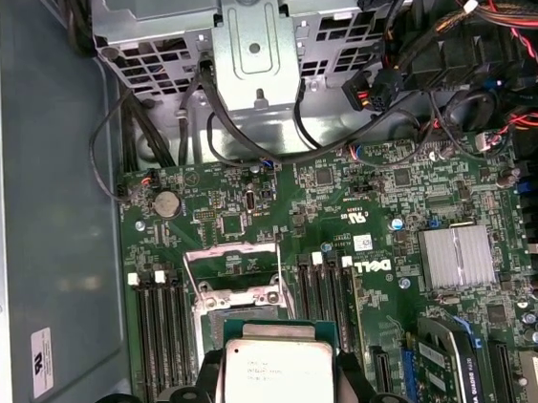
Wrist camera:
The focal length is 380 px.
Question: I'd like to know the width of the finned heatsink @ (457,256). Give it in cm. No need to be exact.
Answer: 5 centimeters wide.

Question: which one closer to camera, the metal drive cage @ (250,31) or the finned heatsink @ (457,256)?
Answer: The metal drive cage is closest.

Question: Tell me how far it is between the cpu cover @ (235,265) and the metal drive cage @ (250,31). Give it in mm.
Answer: Looks like 162 millimeters.

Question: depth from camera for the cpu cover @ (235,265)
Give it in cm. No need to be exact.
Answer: That's 29 centimeters.

